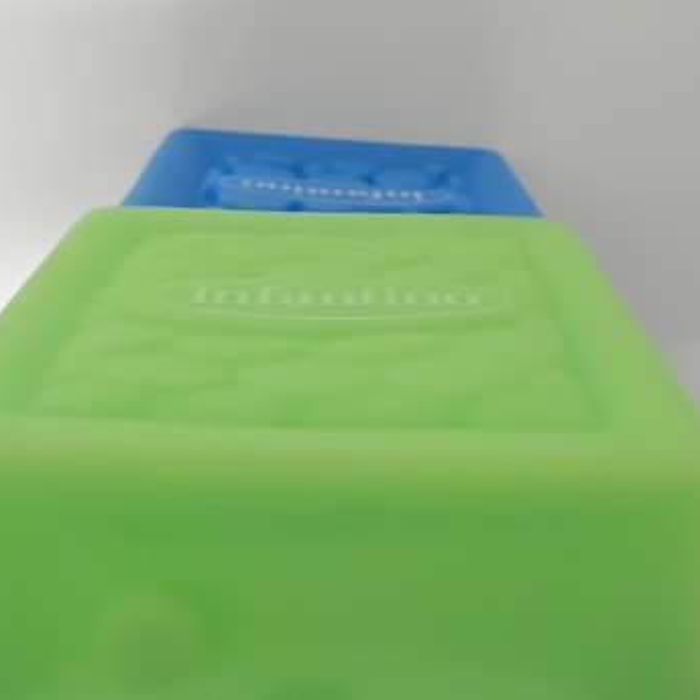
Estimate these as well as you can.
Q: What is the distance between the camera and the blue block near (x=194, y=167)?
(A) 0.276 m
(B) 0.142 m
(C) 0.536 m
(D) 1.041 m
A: (B)
